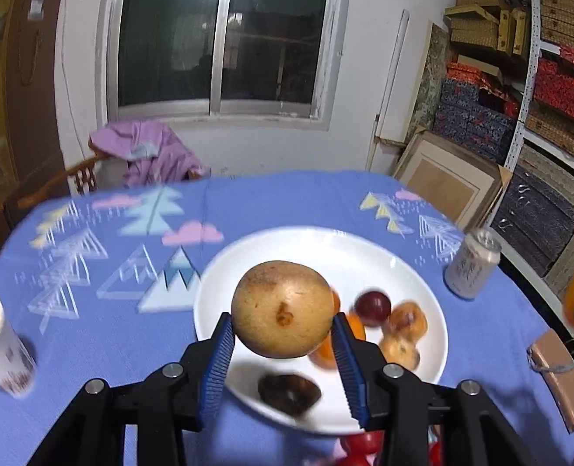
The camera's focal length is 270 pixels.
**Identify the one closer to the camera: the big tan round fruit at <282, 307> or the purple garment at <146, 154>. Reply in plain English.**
That would be the big tan round fruit.

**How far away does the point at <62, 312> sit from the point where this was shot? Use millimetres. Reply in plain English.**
Estimated at 218 millimetres.

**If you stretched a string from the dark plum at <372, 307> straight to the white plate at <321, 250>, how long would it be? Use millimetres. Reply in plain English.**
Straight line: 117 millimetres.

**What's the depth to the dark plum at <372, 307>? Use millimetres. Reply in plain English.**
Somewhere near 248 millimetres.

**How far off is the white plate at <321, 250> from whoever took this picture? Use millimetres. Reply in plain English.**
The white plate at <321, 250> sits about 345 millimetres away.

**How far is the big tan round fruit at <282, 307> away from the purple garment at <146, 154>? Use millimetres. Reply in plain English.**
Somewhere around 959 millimetres.

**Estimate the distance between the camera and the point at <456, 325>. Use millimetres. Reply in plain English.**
It's 282 millimetres away.

